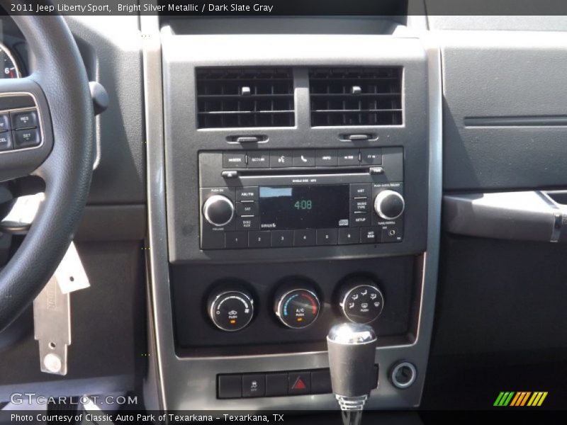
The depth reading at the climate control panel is 39.5 inches.
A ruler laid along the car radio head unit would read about 7.3 inches.
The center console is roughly 10.5 inches across.
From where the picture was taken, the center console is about 38.6 inches away.
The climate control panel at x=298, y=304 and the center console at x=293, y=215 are 3.4 inches apart.
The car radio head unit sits 38.5 inches from the camera.
